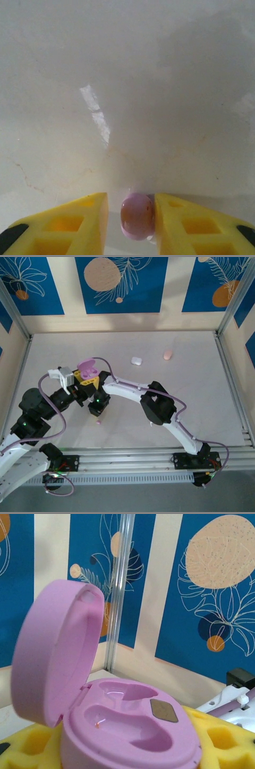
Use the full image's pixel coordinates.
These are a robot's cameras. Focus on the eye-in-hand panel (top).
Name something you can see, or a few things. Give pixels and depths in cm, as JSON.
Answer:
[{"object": "table", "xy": [171, 80], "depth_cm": 8.0}, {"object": "pale purple earbud", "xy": [137, 217], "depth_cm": 9.0}]

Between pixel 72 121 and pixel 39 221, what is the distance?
46mm

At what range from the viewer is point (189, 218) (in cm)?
7.0

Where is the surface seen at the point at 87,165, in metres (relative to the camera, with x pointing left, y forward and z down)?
(0.020, 0.103, 0.018)

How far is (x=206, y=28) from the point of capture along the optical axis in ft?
0.234

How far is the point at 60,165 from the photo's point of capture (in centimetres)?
10.8

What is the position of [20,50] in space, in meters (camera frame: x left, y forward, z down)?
(0.048, 0.094, -0.035)

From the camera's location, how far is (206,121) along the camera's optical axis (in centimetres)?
8.1

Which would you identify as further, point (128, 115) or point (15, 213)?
point (15, 213)

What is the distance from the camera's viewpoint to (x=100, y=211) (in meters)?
0.074

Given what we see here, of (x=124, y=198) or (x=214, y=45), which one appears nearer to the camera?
(x=214, y=45)

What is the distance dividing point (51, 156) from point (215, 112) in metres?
0.081

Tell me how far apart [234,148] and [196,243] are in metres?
0.041

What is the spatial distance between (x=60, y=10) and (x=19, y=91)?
4.3cm

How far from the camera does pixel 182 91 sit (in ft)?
0.262

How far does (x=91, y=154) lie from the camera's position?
0.329 feet

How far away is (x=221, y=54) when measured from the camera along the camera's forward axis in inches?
2.85

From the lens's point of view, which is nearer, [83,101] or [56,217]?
[56,217]
